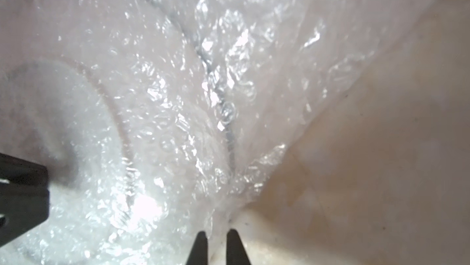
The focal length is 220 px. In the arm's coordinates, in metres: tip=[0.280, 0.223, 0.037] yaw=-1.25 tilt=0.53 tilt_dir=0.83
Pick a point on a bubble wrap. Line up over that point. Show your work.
Bubble wrap: pixel (139, 58)
Where the gripper would land: (224, 223)
Error right in the picture ≈ -0.041 m
Error up in the picture ≈ 0.082 m
Picture right, in the arm's axes = (cos(yaw), sin(yaw)) = (cos(-1.25), sin(-1.25)) = (0.315, -0.949)
Picture up, in the arm's axes = (-sin(yaw), cos(yaw)) = (0.949, 0.315)
Move = error right · picture right + error up · picture up = -0.041 · (0.315, -0.949) + 0.082 · (0.949, 0.315) = (0.065, 0.065) m
New position = tip + move = (0.280, 0.223) + (0.065, 0.065) = (0.345, 0.288) m
Distance to move = √(0.065² + 0.065²) = 0.092 m
Lined up already (within 0.02 m)? 0.092 ≥ 0.02, so no
